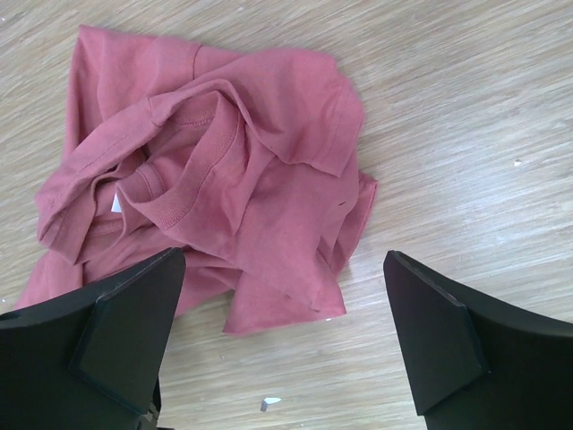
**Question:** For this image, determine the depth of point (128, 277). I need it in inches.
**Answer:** 4.2 inches from the camera.

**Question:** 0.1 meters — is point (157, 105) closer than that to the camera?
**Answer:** no

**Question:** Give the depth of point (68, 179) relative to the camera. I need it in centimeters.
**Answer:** 25.0 centimeters, roughly.

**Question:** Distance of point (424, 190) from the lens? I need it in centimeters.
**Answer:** It's about 26.1 centimeters away.

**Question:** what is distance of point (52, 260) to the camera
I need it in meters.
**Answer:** It's roughly 0.310 meters from the lens.

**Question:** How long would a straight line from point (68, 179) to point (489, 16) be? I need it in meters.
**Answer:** Around 0.312 meters, point to point.

